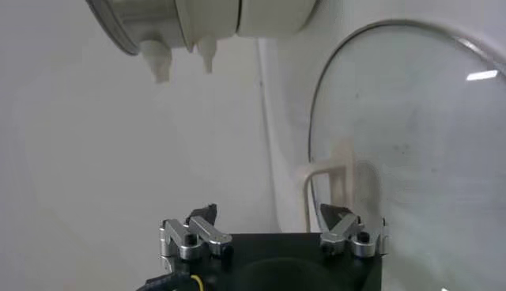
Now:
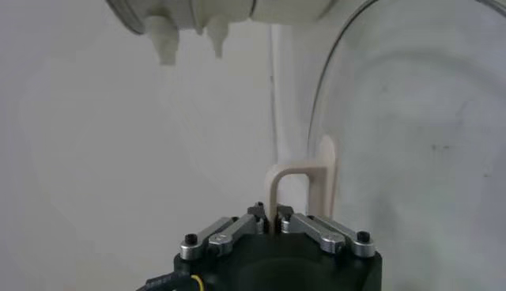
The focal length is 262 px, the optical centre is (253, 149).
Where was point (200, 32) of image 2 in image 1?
[191, 50]
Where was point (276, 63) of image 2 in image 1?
[264, 70]
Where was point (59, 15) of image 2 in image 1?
[53, 36]
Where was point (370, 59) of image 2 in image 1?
[345, 69]
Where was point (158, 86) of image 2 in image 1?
[152, 98]
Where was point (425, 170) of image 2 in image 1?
[396, 166]
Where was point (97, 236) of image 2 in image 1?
[102, 247]
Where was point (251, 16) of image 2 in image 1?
[237, 32]
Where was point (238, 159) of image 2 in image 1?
[234, 163]
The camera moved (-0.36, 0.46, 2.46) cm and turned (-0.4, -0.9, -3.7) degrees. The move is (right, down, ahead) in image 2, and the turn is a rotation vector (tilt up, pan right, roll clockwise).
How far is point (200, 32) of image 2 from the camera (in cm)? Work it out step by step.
Same point in image 1: (191, 50)
Lens distortion: small
With the camera's turn undone = (191, 50) rotated by (0.4, 0.9, 3.7) degrees = (202, 45)
Disparity in y = 45 − 32 = 13 px
Pixels from centre = 45 − 149 = -104 px
Depth = (focal length × move down − pixels from centre × move ahead) ÷ disparity = (262 × 0.46 − (-104) × 2.46) ÷ 13 = (120.52 − (-255.84)) ÷ 13 = 376.36 ÷ 13 = 29.0 cm
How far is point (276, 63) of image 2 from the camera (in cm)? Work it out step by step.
Same point in image 1: (264, 70)
Lens distortion: small
With the camera's turn undone = (264, 70) rotated by (0.4, 0.9, 3.7) degrees = (273, 69)
Disparity in y = 69 − 63 = 6 px, too small to triangulate
Estimated depth ≈ 55.7 cm
